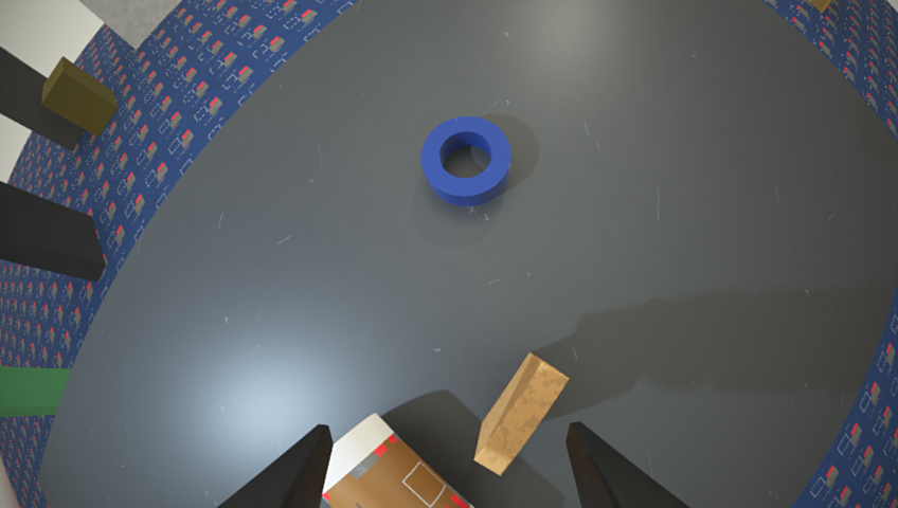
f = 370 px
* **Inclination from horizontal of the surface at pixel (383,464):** 50 degrees
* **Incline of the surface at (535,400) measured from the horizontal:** 0 degrees
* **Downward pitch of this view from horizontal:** 76 degrees
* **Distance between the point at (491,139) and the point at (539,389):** 14.8 centimeters
